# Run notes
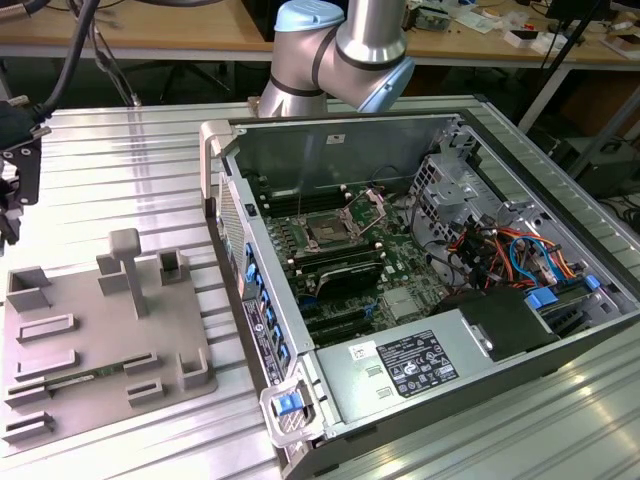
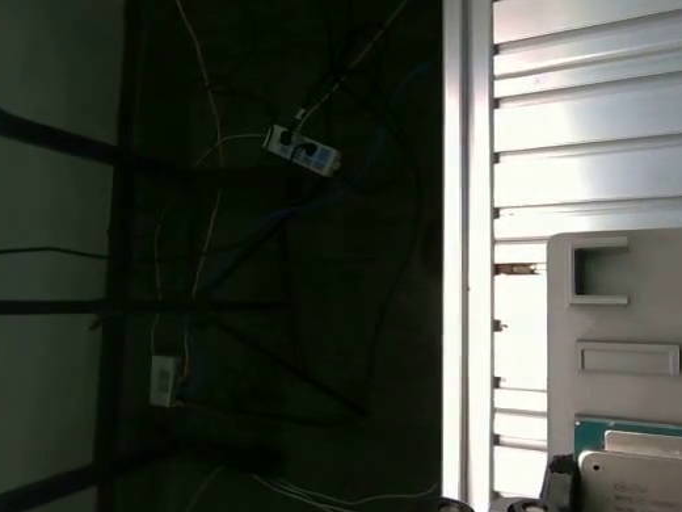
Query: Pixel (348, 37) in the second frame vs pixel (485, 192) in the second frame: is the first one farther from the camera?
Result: Yes.
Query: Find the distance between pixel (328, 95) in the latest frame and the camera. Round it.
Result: 1.3m.
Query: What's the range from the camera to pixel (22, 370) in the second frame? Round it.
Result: 1.3m.
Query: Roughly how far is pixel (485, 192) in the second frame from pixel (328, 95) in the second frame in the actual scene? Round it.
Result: 1.0m.
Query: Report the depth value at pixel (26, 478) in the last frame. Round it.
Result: 1.3m.
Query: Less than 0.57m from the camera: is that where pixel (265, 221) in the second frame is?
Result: No.
